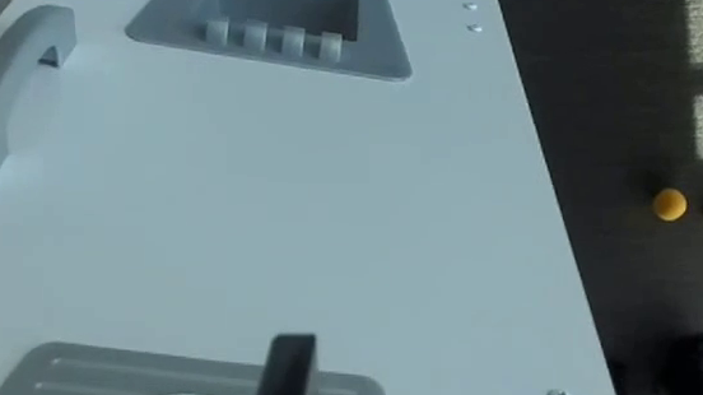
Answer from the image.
Tell me the distance between the spot at (548,49) and the spot at (623,63). Use m. Leave out the unit.

0.18

Can you tell how far the spot at (623,63) is from the camera? Use m. Leave out the unit.

2.17

Estimate how far from the lens the spot at (554,51) is. Use m. Leave out the unit.

2.15

